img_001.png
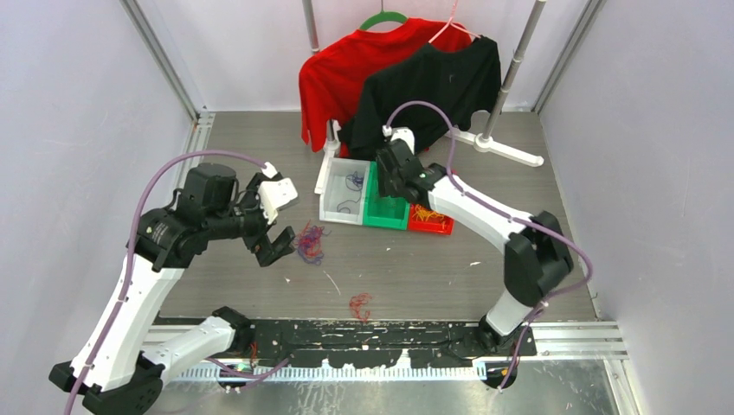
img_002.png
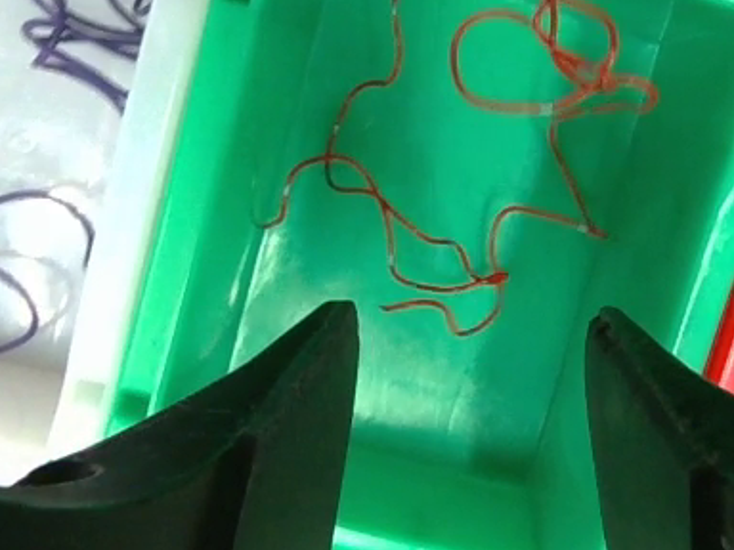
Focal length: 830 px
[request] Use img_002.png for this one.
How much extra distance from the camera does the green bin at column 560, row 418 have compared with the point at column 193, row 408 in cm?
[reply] approx. 13.9 centimetres
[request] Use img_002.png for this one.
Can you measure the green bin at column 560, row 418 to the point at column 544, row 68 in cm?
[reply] approx. 10.3 centimetres
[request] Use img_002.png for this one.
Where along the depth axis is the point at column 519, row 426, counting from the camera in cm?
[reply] approx. 25.7 centimetres
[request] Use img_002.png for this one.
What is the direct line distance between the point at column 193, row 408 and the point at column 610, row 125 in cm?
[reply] approx. 17.5 centimetres
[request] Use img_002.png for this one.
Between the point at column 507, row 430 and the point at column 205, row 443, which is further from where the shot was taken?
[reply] the point at column 507, row 430
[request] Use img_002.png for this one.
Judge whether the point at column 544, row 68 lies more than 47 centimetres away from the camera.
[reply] no
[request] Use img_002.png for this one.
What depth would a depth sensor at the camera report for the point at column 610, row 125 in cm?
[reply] approx. 23.7 centimetres
